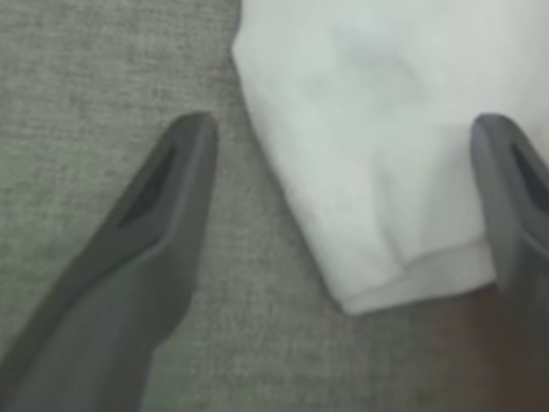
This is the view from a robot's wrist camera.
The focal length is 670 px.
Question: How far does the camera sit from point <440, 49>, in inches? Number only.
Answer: 4.4

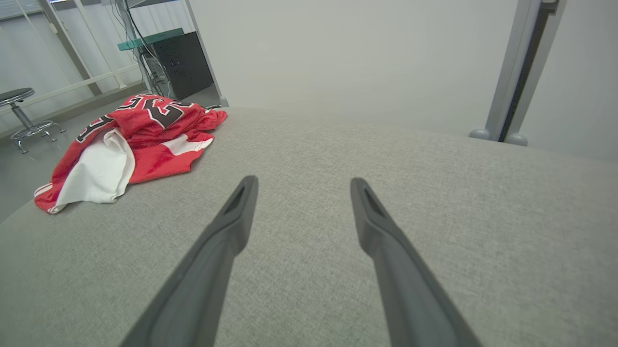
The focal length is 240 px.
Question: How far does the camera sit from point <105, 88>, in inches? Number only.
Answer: 92.7

